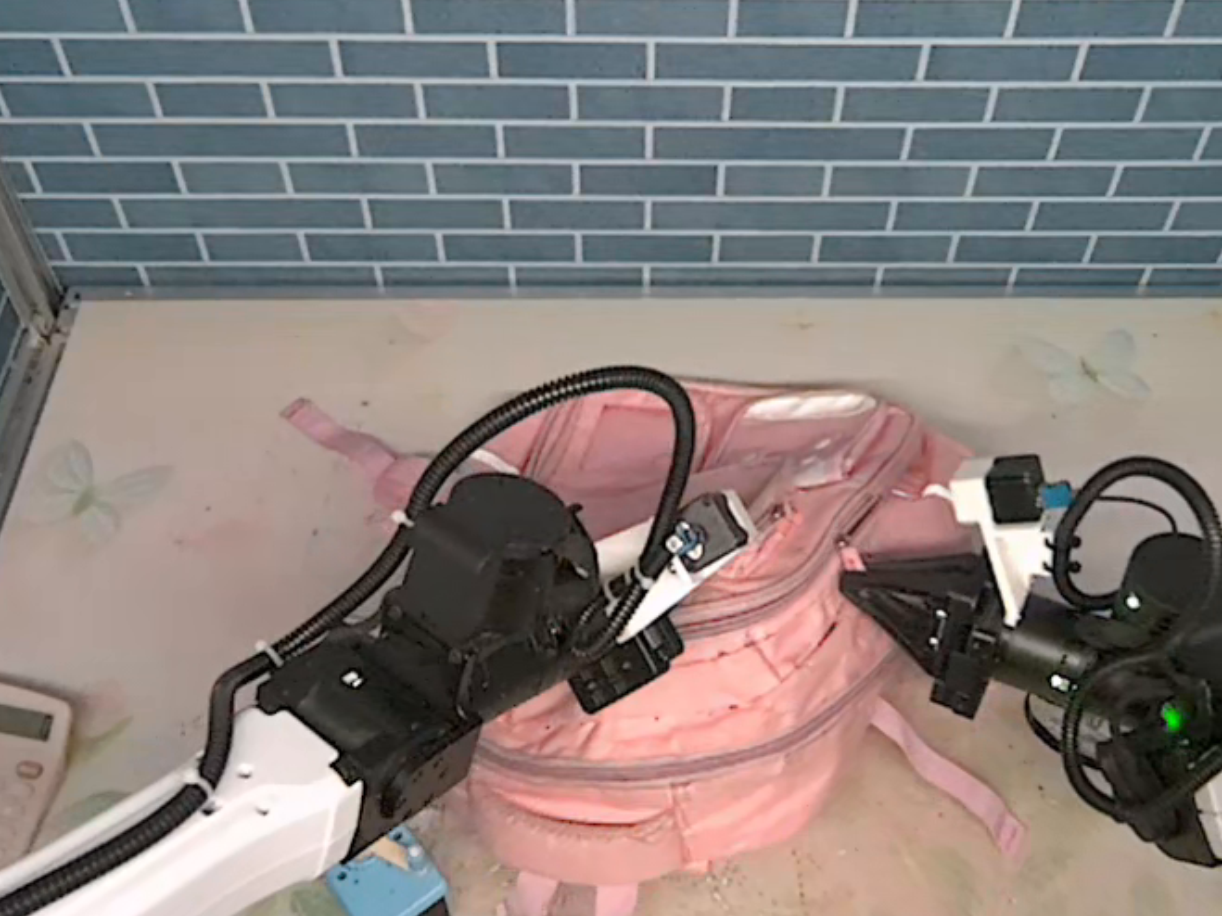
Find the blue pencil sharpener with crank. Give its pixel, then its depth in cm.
(395, 894), 82.6 cm
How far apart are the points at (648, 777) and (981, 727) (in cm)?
30.7
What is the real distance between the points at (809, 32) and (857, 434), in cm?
33.4
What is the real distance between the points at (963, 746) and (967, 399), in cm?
31.4
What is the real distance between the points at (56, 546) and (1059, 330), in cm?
87.3
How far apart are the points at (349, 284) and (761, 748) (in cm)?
67.9
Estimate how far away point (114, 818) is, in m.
0.508
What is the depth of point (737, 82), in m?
1.101
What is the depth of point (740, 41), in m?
1.066
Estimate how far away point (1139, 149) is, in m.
1.155
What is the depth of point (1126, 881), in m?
0.899
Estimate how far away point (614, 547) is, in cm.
70.4
